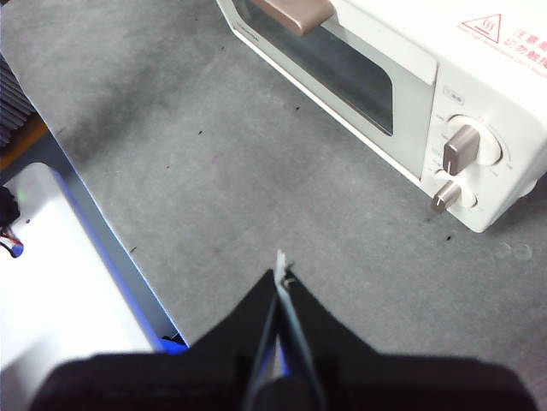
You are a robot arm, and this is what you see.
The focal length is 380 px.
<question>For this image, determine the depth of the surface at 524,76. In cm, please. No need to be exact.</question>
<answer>Approximately 18 cm</answer>
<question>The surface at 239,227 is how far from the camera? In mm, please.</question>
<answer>Approximately 417 mm</answer>
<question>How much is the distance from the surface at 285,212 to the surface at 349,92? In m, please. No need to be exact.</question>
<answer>Approximately 0.14 m</answer>
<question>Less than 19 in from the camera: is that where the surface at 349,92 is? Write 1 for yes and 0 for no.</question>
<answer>1</answer>
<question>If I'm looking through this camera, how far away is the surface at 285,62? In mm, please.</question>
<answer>Approximately 407 mm</answer>
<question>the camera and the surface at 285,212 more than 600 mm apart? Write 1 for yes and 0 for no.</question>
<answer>0</answer>
